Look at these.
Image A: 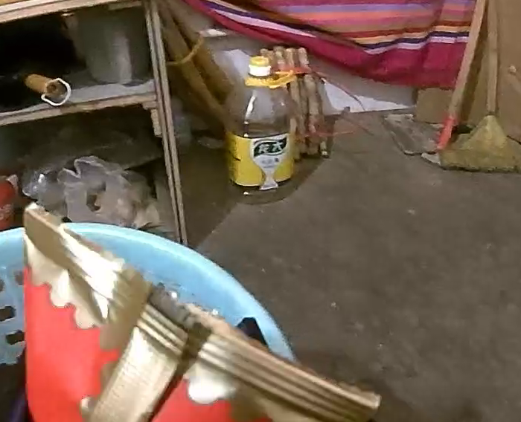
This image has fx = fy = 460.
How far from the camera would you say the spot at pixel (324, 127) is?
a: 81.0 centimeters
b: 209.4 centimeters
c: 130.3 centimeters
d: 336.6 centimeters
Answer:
c
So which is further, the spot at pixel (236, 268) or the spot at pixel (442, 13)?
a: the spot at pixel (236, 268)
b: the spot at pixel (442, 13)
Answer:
b
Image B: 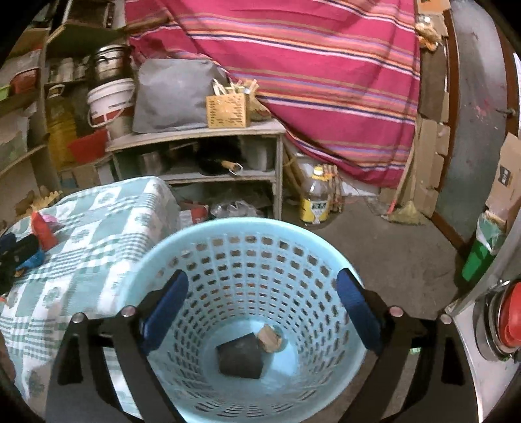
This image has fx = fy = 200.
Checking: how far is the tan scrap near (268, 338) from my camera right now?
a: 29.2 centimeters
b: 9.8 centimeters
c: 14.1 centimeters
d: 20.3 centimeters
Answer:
a
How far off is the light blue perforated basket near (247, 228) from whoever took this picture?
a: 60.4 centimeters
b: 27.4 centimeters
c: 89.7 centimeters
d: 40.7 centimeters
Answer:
b
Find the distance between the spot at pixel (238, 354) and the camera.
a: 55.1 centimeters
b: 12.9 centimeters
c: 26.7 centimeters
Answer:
c
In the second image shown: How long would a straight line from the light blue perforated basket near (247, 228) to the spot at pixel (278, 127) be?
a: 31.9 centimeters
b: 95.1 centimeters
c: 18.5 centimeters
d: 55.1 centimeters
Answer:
d
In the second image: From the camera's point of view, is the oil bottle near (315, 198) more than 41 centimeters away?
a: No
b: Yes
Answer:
b
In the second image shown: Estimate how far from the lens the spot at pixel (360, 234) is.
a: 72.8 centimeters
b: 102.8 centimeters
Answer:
b
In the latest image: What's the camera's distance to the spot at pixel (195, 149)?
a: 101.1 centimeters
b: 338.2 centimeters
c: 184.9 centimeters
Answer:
a
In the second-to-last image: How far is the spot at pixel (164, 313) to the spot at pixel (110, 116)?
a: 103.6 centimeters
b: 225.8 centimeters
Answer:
a
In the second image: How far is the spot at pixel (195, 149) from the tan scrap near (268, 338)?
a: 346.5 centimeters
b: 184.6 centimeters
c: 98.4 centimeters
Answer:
c
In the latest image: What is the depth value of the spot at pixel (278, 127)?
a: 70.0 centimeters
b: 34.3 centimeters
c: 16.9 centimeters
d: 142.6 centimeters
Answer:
a
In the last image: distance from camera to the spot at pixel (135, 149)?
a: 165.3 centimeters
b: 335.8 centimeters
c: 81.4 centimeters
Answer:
c
